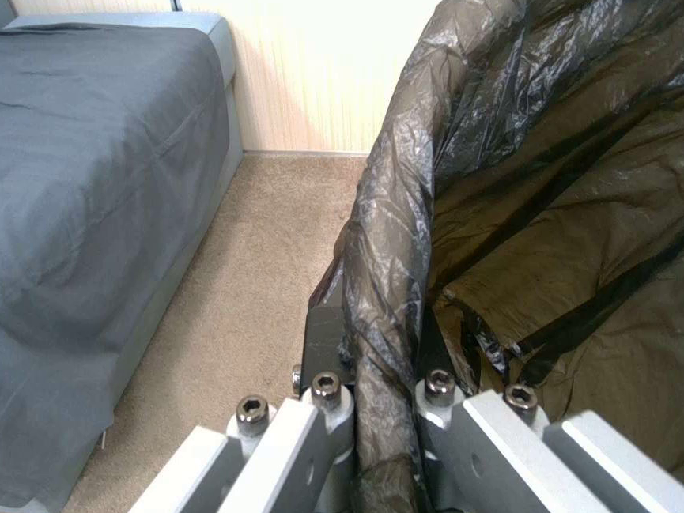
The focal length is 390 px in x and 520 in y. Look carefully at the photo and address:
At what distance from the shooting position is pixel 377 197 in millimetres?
117

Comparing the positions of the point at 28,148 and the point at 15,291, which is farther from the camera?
the point at 28,148

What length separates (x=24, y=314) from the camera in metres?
0.386

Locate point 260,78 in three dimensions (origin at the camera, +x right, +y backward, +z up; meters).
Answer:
(-0.206, -0.991, 0.340)

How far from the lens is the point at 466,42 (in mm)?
134

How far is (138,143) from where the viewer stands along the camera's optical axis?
57.2 cm

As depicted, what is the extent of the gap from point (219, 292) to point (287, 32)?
1.582 feet

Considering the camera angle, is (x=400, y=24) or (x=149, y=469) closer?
(x=149, y=469)

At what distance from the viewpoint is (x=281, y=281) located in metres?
0.794

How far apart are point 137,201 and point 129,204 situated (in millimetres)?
17

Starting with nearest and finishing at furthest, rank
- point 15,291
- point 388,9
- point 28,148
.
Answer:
point 15,291 → point 28,148 → point 388,9

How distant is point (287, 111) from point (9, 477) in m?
0.820

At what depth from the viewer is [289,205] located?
3.125 feet

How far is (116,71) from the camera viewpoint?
668 millimetres

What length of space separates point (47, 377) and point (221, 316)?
13.98 inches

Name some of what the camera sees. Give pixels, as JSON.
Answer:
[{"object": "trash bin", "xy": [546, 214]}]

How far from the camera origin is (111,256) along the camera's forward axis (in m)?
0.503

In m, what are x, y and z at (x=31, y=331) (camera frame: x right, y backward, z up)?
(-0.322, -0.391, -0.058)
